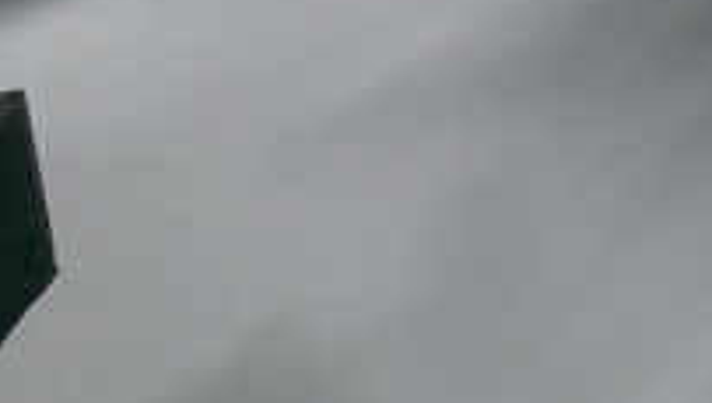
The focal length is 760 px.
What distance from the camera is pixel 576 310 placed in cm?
15.9

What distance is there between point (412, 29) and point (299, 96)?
0.039 metres

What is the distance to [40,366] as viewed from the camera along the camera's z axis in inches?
5.42

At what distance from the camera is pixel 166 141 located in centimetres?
16.8

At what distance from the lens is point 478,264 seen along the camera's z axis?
162mm

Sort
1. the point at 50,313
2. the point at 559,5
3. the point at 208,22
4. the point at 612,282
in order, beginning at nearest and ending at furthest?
the point at 50,313 < the point at 612,282 < the point at 208,22 < the point at 559,5

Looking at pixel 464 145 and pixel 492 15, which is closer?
pixel 464 145

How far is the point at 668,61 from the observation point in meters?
0.206

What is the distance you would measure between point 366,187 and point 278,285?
1.21 inches

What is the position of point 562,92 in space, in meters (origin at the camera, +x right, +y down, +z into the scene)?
(0.053, -0.028, 0.194)

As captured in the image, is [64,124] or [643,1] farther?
[643,1]

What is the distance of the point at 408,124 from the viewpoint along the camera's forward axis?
18.1 cm

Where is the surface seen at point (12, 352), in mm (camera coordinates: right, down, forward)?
(-62, 27, 138)

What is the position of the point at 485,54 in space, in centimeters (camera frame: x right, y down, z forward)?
(3.4, -3.9, 19.8)

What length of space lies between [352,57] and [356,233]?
0.170 ft

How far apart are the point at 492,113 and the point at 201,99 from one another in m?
0.070

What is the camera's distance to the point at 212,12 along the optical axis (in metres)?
0.193

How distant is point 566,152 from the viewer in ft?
0.598

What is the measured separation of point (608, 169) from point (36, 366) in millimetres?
130

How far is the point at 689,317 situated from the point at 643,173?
37 mm

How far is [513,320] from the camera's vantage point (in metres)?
0.155

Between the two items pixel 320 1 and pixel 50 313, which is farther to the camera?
pixel 320 1

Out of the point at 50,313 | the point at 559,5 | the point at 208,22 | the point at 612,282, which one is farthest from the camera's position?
the point at 559,5
